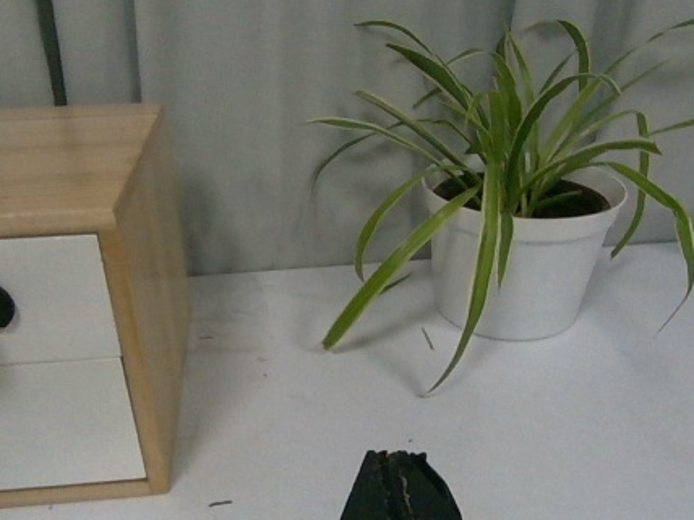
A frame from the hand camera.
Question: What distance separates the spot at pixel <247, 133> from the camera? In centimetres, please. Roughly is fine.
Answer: 65 cm

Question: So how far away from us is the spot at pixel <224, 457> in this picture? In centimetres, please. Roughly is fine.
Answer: 47 cm

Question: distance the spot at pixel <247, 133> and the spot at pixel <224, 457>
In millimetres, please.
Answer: 326 mm

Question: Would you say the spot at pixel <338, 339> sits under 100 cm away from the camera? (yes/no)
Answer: yes

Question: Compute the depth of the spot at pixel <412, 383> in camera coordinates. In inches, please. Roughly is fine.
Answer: 22 in

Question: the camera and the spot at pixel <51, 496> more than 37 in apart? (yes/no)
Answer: no

